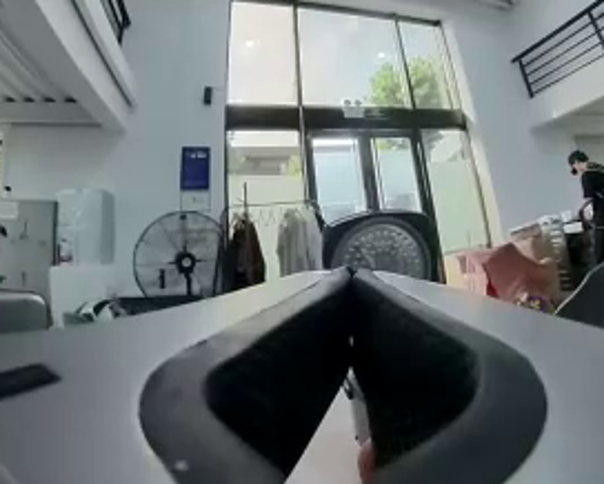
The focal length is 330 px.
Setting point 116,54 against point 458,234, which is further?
point 458,234

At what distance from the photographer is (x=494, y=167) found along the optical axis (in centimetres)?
417.3

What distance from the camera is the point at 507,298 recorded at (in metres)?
2.740

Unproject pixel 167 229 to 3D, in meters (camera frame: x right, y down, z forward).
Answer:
(-1.288, -0.070, 3.289)

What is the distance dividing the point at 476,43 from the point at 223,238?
4.709 metres

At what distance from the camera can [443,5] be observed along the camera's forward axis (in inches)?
160.78

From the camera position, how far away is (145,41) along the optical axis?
3.229 meters

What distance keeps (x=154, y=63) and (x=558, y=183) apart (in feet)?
19.632

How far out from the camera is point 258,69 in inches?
147.84

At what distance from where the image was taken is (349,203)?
159.21 inches

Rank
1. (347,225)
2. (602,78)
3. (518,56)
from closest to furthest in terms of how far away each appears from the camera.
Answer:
(347,225), (602,78), (518,56)

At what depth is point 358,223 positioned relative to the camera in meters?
0.722

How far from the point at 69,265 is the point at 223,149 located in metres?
1.811

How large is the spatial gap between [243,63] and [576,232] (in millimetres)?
4633

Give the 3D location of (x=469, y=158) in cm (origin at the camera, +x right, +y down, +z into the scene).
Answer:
(244.3, -109.7, 444.0)

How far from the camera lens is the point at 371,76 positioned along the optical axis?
4.123 metres

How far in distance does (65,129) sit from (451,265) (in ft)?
15.126

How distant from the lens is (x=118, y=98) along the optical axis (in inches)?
112.50

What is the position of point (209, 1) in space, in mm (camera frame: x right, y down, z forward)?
(-1271, -2836, 3396)

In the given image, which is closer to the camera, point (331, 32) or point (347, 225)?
point (347, 225)

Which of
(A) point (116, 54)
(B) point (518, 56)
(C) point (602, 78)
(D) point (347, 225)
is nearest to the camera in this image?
(D) point (347, 225)

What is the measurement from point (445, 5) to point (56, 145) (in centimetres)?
571.1

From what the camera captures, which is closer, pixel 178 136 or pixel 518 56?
pixel 178 136
